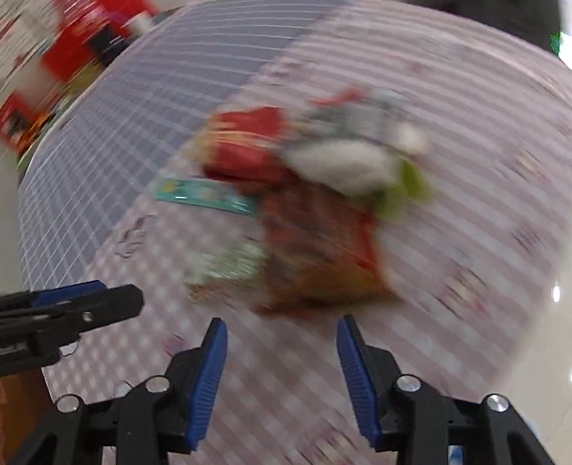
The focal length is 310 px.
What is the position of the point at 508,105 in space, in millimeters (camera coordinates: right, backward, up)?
(245, -256, 144)

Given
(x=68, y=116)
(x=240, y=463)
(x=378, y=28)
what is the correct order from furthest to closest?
(x=68, y=116)
(x=378, y=28)
(x=240, y=463)

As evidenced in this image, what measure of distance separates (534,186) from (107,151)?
63.2 cm

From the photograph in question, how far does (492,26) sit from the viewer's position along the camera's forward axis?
2.213 ft

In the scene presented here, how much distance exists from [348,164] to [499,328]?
0.540 feet

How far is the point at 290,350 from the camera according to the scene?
0.754 feet

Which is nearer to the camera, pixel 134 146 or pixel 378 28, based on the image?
pixel 378 28

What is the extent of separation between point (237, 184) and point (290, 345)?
152 millimetres

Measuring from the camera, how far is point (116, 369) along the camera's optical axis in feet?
0.91

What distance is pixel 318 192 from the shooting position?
270 millimetres

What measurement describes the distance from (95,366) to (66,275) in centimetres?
17.2

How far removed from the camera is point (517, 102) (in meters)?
0.25

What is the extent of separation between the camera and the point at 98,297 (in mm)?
136

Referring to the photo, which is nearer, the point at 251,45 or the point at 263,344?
the point at 263,344

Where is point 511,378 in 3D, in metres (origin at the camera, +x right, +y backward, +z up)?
(0.164, -0.160, -0.102)

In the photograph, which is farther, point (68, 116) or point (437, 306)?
point (68, 116)

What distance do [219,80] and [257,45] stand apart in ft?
0.33

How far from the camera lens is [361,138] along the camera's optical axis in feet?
0.72

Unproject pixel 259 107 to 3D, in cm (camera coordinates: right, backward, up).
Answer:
(-3.4, -38.1, 16.4)

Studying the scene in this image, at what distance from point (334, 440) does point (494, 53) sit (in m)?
0.47

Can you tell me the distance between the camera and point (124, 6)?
2.415 ft

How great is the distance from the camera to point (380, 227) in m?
0.25

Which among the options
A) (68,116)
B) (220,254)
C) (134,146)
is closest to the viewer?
(220,254)
